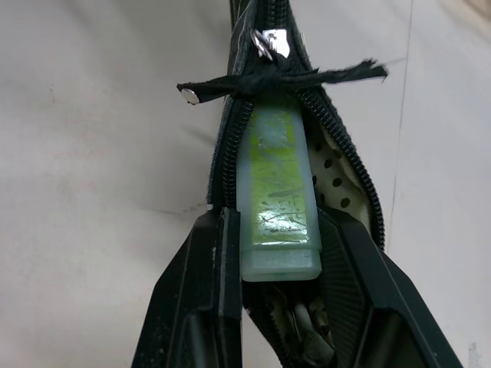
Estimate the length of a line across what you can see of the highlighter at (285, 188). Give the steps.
Real size ≈ 2.3 cm
Endpoints: (236, 192), (313, 187)
Size in pixels = √((313 − 236)² + (192 − 187)²) = 77 px
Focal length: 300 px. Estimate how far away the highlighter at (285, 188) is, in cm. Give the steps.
Distance = focal length × real size ÷ size in pixels = 300 × 2.3 ÷ 77 = 9.0 cm
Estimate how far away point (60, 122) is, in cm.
16.5
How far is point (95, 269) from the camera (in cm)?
16.2
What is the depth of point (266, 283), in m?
0.10
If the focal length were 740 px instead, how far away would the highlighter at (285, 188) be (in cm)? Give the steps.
Distance = focal length × real size ÷ size in pixels = 740 × 2.3 ÷ 77 = 22.1 cm
